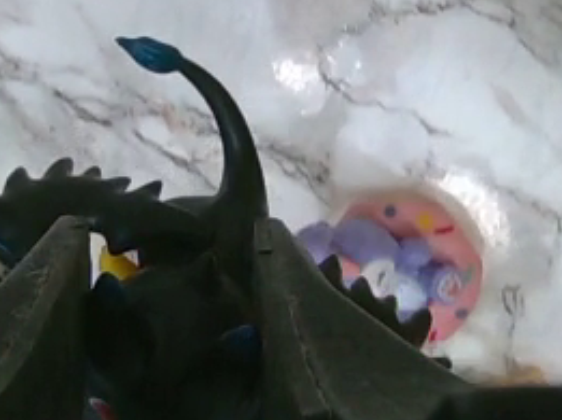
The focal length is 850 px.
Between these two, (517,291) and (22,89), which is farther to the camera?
(22,89)

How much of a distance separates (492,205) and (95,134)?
6.64 inches

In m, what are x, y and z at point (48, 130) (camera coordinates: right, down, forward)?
(-0.105, -0.036, 0.373)

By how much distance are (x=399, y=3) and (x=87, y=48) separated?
13.4 centimetres

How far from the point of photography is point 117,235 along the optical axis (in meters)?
0.159

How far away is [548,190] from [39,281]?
0.845 ft

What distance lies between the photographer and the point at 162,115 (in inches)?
14.03

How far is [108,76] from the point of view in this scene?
1.170 feet

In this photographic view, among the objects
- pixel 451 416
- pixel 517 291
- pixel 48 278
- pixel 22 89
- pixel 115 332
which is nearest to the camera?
pixel 451 416

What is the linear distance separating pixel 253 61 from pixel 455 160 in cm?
8.8

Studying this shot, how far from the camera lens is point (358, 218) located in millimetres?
326

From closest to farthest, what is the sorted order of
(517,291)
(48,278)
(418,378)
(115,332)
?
(418,378), (48,278), (115,332), (517,291)

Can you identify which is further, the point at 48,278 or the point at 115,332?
the point at 115,332

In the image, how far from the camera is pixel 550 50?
31.1 cm

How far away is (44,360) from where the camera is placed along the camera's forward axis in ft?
0.294

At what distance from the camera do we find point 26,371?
0.082 m

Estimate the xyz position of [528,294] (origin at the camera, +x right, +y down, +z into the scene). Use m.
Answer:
(0.096, 0.032, 0.344)

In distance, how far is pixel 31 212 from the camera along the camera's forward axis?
6.45 inches

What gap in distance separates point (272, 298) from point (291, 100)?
243mm

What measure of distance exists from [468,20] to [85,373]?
23.5cm

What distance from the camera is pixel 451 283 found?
321 mm

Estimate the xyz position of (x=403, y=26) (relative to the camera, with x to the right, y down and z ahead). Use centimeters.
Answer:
(4.6, -7.0, 32.0)
